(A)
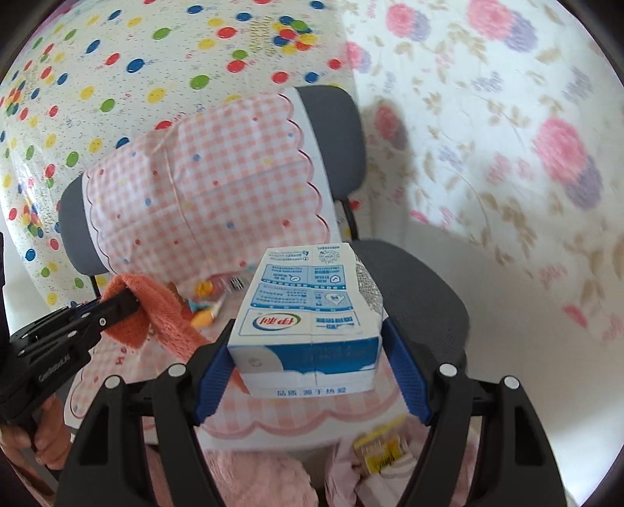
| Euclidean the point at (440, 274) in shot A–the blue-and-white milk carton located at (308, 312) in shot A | 63 cm. |
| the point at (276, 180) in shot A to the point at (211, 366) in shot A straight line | 43 cm. |
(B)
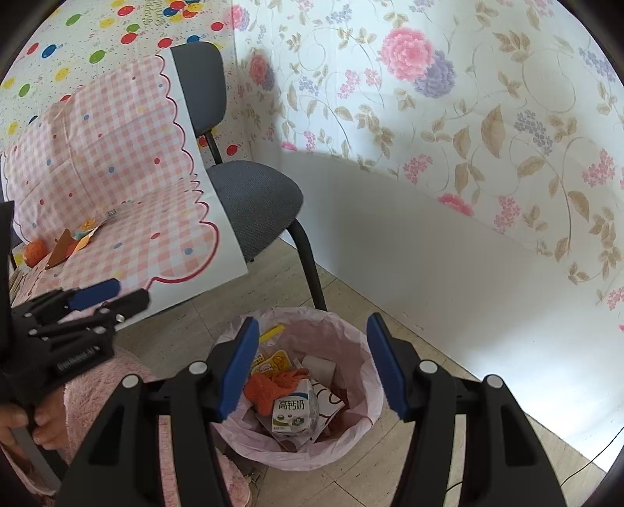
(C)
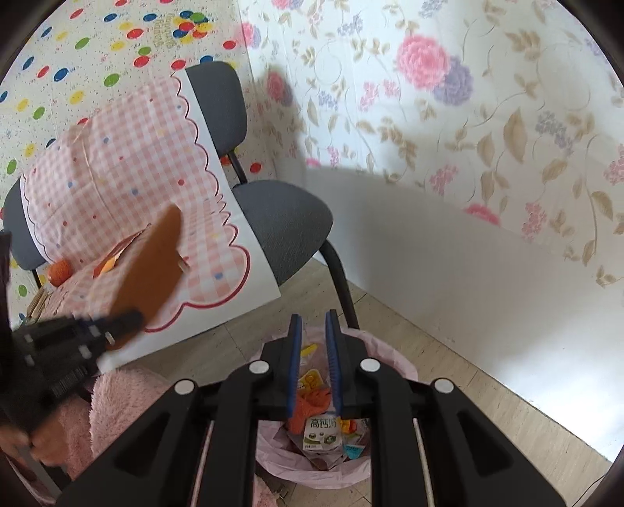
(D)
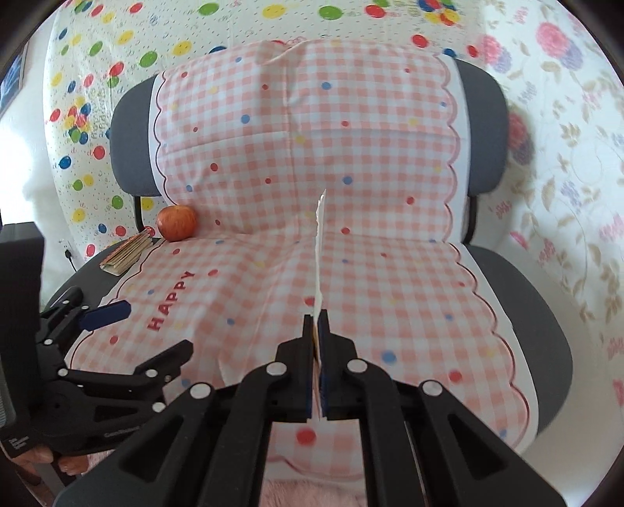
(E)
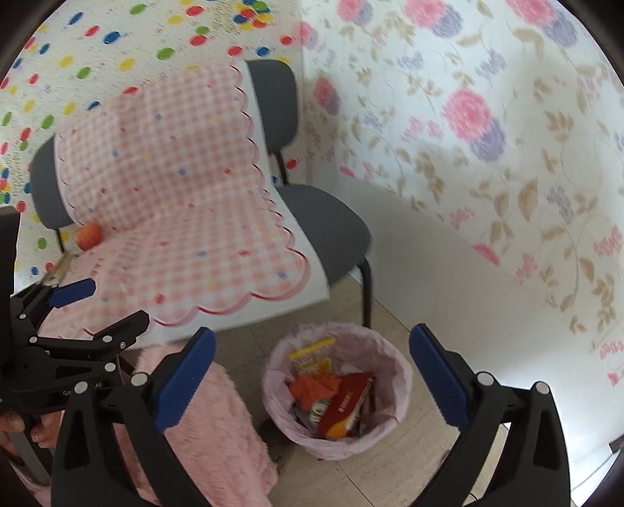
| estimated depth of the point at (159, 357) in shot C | 73 cm. |
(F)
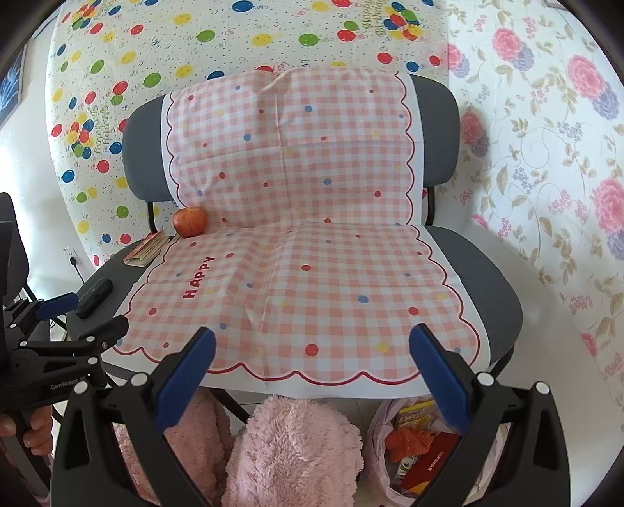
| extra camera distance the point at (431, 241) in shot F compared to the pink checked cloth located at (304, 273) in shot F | 7 cm. |
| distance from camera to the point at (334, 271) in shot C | 32 cm. |
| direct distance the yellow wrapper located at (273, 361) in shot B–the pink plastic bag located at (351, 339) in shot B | 16 cm. |
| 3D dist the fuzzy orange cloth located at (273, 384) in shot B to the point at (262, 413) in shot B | 6 cm. |
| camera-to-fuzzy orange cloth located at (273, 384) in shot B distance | 37 cm. |
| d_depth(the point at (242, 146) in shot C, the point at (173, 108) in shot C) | 37 cm. |
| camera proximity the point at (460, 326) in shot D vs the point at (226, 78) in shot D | The point at (460, 326) in shot D. |
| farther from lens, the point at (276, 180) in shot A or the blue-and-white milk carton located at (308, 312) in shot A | The point at (276, 180) in shot A. |
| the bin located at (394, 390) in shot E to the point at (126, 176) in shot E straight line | 74 cm. |
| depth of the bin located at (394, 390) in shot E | 37 cm. |
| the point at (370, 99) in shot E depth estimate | 52 cm. |
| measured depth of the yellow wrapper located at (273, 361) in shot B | 42 cm. |
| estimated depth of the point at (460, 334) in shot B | 50 cm. |
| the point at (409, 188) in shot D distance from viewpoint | 37 cm. |
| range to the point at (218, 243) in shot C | 30 cm. |
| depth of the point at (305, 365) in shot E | 48 cm. |
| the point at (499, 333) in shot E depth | 43 cm. |
